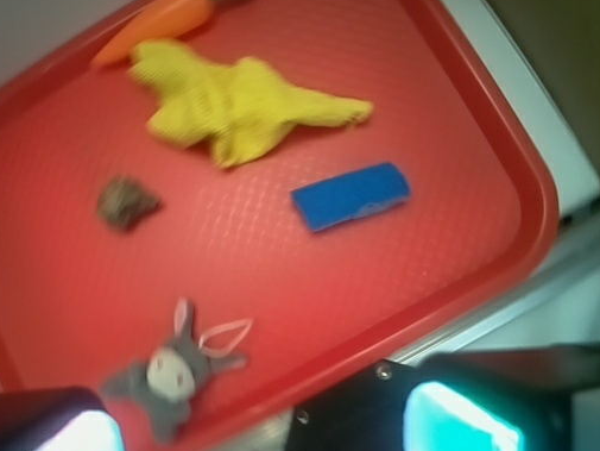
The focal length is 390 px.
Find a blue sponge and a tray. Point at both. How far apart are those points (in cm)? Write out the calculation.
Blue sponge: pixel (353, 195), depth ≈ 25.0 cm
Tray: pixel (39, 292), depth ≈ 28.8 cm
Gap in the image plane ≈ 23.5 cm
Depth gap = 28.8 − 25.0 = 3.8 cm
Total distance = √(gap in the image plane² + depth gap²) = √(23.5² + 3.8²) = 23.8 cm
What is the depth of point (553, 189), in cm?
24.5
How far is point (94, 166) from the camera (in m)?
0.287
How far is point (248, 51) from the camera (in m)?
0.279
